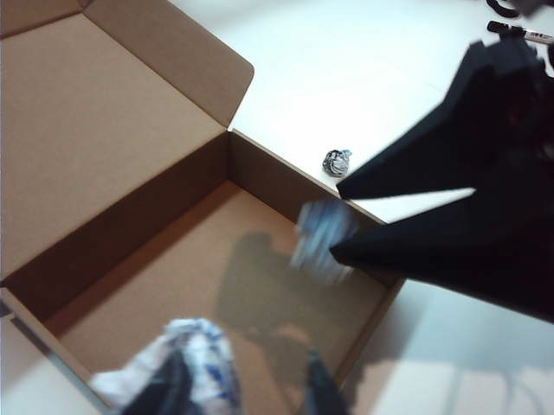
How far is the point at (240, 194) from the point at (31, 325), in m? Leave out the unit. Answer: 0.201
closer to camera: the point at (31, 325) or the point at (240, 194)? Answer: point at (31, 325)
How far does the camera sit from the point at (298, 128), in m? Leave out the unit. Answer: 0.450
